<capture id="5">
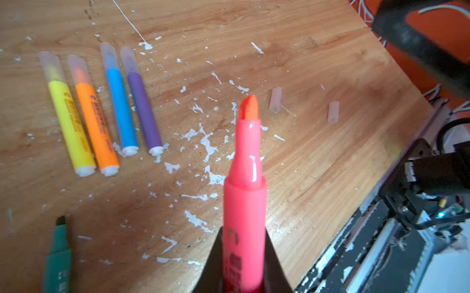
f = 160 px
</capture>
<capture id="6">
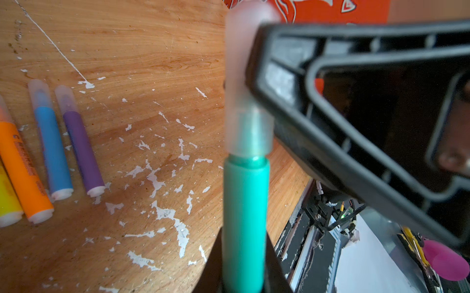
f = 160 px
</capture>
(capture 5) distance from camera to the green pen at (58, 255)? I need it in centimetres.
13.4cm
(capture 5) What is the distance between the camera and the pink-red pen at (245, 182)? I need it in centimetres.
5.5cm
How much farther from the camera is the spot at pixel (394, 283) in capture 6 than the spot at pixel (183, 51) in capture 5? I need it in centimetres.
16.0cm
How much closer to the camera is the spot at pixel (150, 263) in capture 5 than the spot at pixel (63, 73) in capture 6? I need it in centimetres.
5.9cm
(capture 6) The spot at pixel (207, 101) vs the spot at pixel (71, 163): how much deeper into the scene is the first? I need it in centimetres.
15.9cm
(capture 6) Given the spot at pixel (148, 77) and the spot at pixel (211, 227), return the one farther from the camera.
The spot at pixel (148, 77)
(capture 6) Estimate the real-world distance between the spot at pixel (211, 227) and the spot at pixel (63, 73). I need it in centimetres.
27.5cm
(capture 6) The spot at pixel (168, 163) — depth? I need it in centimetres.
23.8cm
